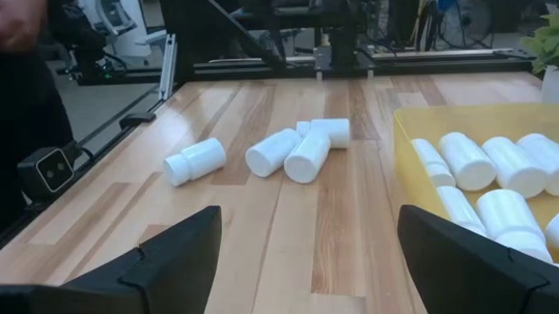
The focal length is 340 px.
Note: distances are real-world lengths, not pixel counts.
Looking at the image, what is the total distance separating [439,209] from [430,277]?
7.81 inches

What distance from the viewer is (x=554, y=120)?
375mm

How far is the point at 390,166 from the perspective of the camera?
1.367 ft

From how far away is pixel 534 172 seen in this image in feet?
1.086

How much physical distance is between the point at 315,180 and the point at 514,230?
20.2 cm

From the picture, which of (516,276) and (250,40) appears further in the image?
(250,40)

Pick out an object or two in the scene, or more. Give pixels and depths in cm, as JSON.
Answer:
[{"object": "basket", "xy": [434, 122], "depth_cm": 39.9}]

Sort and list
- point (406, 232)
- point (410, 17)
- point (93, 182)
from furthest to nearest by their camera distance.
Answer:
point (410, 17)
point (93, 182)
point (406, 232)

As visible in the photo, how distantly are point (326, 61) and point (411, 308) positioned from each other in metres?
0.571

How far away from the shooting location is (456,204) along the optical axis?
0.946 ft

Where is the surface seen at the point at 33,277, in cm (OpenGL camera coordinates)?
(-22.5, -11.0, -30.3)

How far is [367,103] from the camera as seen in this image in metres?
0.592

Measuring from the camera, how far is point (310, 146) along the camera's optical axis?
395 mm

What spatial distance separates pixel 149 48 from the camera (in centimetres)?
351.3

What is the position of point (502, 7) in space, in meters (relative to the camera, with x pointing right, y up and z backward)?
(1.682, 1.127, -2.525)

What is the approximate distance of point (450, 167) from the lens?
1.207 ft

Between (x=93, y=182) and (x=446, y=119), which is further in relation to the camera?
(x=93, y=182)

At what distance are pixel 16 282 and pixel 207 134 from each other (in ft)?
0.994
